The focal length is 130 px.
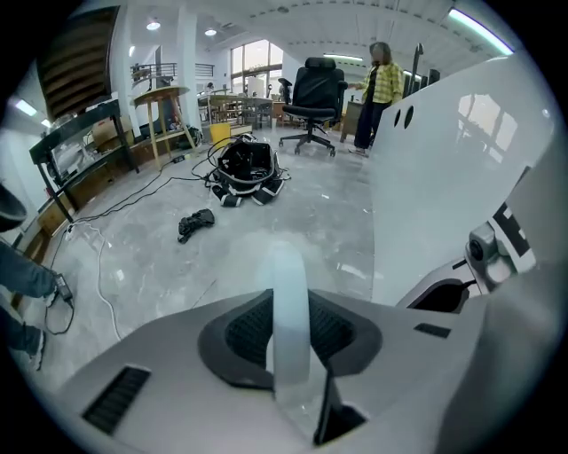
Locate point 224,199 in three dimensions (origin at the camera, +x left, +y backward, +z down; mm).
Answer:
(245, -511, -109)

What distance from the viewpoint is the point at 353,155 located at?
1.372 meters

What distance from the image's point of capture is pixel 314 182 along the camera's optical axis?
2.467 feet

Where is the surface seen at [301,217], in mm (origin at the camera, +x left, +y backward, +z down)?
(-66, -522, -32)

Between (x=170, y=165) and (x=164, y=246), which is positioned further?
(x=170, y=165)

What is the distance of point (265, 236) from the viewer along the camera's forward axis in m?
0.445

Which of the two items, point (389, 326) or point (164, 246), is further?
point (164, 246)

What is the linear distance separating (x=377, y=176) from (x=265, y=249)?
0.744 m

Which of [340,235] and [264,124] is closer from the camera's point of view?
[340,235]

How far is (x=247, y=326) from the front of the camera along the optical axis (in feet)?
0.227

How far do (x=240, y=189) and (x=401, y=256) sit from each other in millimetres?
607

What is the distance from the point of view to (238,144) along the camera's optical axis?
0.532m

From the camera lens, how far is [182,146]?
1.478 metres

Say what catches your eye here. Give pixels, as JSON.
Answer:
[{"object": "office chair", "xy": [314, 92]}, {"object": "standing person", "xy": [380, 79]}]

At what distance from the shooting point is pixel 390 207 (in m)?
0.389

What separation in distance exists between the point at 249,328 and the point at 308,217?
478mm

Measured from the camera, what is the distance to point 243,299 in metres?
0.088

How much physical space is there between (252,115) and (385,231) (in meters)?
3.350
